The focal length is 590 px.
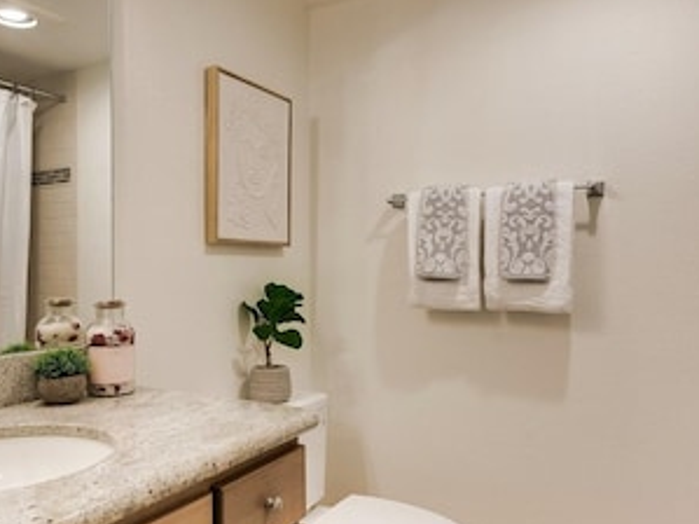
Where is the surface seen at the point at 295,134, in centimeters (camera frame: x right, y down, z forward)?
(-21, -47, 220)

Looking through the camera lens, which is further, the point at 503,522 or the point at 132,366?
the point at 503,522

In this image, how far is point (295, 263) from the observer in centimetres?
219

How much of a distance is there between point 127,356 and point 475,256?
1.12 m

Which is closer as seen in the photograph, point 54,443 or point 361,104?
point 54,443

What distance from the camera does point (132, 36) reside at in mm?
1529

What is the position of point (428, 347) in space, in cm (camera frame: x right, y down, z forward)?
(27, 30, 206)

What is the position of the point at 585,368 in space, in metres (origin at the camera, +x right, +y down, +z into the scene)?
(0.72, 0.33, 1.83)

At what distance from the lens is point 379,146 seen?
7.13ft

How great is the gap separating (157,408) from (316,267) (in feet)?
3.91

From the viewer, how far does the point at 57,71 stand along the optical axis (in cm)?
133

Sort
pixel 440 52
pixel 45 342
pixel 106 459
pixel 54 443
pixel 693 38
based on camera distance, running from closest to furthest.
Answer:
pixel 106 459, pixel 54 443, pixel 45 342, pixel 693 38, pixel 440 52

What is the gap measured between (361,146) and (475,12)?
0.58 meters

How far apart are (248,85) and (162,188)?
19.9 inches

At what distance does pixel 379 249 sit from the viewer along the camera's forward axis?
2171 mm

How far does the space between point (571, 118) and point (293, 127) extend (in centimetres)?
94

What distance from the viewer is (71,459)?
97 cm

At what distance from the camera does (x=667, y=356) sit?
5.71 ft

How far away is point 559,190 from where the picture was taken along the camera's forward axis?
5.90ft

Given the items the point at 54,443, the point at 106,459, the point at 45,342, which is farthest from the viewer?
the point at 45,342

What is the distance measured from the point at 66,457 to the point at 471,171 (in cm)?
151

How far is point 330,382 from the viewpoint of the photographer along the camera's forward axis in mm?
2220

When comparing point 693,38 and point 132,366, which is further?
point 693,38
